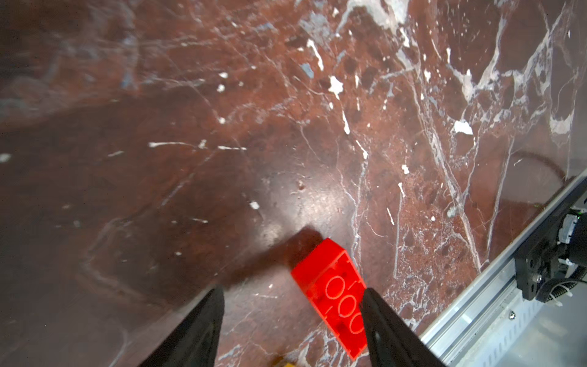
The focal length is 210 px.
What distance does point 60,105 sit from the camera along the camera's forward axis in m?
0.081

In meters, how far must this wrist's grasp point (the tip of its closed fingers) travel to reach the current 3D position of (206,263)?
0.049

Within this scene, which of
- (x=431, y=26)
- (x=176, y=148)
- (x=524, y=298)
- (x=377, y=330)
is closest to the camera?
(x=377, y=330)

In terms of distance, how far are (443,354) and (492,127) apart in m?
0.217

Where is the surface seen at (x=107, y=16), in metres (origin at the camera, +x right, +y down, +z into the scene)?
(-0.075, -0.063, 0.083)

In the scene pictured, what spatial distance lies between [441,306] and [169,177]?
0.254 metres

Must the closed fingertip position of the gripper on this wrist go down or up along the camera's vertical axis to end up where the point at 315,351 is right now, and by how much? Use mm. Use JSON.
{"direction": "down", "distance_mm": 61}

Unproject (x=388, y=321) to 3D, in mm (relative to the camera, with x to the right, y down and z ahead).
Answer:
(34, 45, 71)

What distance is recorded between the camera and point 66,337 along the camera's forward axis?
90mm

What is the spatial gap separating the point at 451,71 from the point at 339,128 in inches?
4.51

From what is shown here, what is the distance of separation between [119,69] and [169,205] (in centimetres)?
5.8

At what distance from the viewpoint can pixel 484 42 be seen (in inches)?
6.89

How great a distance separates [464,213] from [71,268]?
27.9 centimetres

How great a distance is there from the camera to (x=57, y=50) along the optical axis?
0.079m

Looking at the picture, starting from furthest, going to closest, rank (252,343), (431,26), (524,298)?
(524,298) → (431,26) → (252,343)

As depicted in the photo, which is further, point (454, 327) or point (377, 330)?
point (454, 327)

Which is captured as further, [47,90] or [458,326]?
[458,326]

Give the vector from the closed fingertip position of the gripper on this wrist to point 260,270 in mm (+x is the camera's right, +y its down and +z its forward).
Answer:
(-19, -2, 26)

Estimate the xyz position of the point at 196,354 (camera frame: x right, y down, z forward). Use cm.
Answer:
(-3.4, 5.7, 7.2)

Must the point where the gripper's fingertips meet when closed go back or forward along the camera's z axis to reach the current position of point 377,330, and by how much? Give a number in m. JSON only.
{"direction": "back", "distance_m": 0.018}

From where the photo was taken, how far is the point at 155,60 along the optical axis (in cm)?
9.1

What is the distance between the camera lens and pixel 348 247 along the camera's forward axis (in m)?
0.146

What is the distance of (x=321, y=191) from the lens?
0.131 meters

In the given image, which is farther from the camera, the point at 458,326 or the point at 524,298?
the point at 524,298

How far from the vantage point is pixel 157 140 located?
0.094 metres

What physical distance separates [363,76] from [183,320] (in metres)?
0.151

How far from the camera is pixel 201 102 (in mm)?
99
